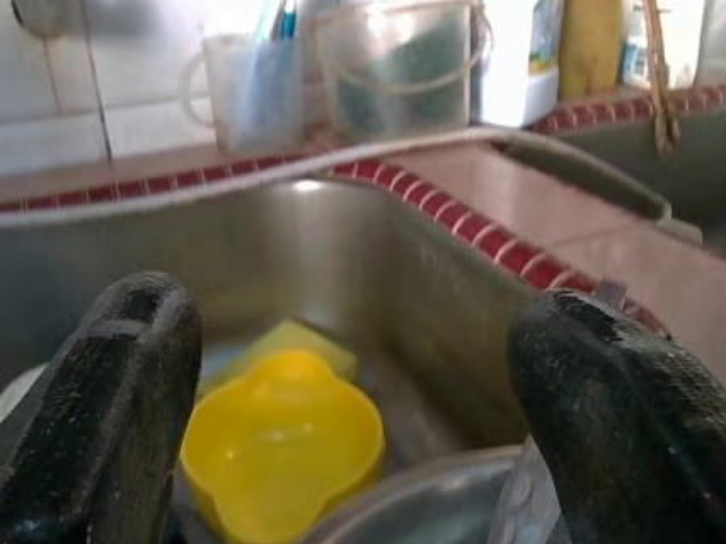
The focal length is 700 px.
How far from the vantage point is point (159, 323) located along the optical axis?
8.6cm

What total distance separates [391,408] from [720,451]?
405 mm

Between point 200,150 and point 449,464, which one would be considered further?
point 200,150

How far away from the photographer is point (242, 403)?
1.318ft

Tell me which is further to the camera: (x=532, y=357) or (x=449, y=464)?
(x=449, y=464)

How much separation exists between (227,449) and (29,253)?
180mm

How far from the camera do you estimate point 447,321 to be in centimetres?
41.0

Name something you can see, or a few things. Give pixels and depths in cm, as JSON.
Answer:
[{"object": "yellow bowl", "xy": [275, 447], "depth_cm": 40.0}]

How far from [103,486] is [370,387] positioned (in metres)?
0.428

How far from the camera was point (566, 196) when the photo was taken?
407 millimetres

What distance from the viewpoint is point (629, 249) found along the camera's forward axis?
0.342m

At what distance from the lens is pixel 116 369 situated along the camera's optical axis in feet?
0.234

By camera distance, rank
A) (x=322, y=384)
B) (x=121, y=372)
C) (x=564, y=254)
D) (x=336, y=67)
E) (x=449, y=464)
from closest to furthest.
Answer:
(x=121, y=372) < (x=449, y=464) < (x=564, y=254) < (x=322, y=384) < (x=336, y=67)

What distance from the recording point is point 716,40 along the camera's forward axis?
2.069 ft

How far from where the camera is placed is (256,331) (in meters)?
0.510

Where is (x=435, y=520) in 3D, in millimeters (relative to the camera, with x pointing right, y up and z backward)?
(17, -58, -164)

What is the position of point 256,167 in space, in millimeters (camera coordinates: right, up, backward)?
(-76, 74, -477)
